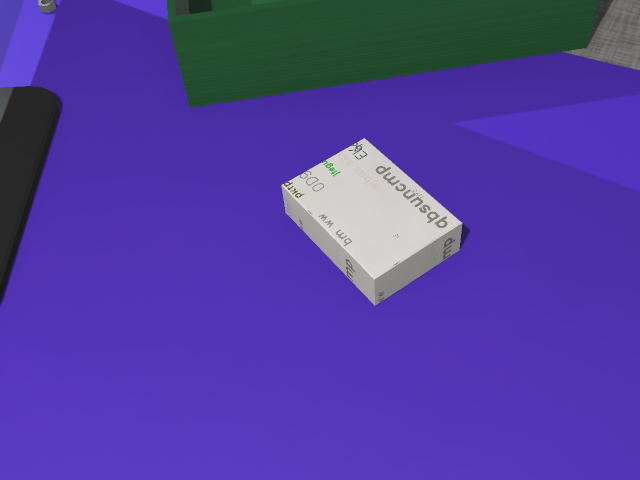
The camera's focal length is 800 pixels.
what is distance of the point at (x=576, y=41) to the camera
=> ~0.592 m
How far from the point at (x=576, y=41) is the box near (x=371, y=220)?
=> ~0.243 m
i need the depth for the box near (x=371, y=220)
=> ~0.470 m
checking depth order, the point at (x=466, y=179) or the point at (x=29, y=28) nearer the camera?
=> the point at (x=466, y=179)
